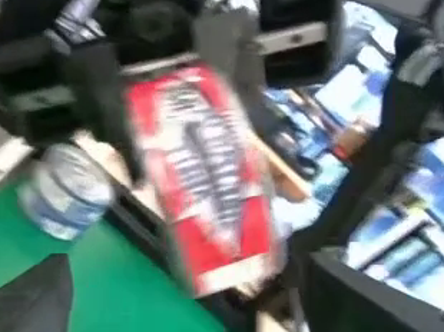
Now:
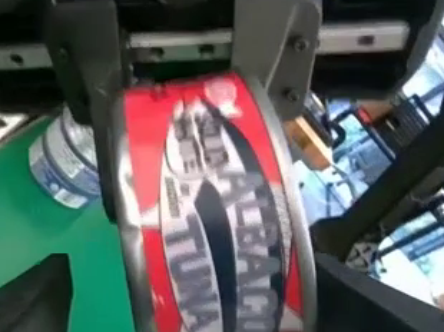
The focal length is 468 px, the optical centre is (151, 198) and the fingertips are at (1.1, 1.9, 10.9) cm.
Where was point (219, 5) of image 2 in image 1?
[183, 34]
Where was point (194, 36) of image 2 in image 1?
[169, 59]
